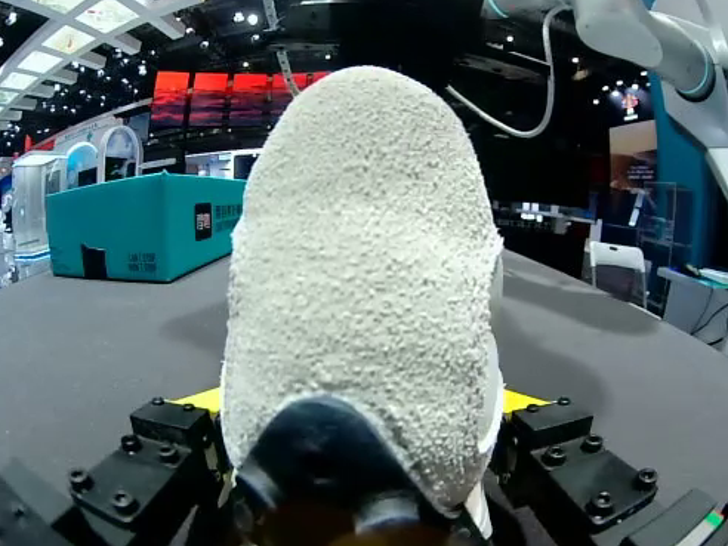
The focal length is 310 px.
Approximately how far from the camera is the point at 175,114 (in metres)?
4.269

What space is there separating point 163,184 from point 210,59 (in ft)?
18.966

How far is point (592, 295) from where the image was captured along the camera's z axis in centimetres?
35.2

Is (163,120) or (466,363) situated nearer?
(466,363)

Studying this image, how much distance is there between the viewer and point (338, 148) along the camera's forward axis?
0.063 metres

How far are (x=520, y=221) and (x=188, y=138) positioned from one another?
16.898 feet

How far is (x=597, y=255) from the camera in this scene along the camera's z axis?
1416 millimetres

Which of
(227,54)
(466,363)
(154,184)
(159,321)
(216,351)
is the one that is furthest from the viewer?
(227,54)

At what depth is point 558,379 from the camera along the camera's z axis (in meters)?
0.166

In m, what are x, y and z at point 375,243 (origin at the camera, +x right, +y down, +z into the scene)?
(0.002, -0.006, 0.059)

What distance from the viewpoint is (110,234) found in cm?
32.8

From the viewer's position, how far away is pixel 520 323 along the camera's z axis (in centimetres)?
26.3

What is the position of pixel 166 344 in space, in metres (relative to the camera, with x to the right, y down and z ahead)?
(-0.149, 0.053, 0.198)

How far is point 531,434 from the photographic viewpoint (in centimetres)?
6.0

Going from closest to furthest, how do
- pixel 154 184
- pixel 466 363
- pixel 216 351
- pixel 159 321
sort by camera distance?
pixel 466 363 < pixel 216 351 < pixel 159 321 < pixel 154 184

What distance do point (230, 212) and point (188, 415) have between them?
0.526 metres

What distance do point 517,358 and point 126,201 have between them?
466 mm

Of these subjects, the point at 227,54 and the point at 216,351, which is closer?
the point at 216,351

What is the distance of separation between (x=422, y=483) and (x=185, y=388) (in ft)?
0.504

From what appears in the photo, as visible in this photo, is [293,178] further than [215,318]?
No

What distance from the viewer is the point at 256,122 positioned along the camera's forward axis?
4564mm

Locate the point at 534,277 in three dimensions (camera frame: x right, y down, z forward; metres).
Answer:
(0.270, 0.007, 0.444)

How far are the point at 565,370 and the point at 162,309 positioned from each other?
1.150 ft
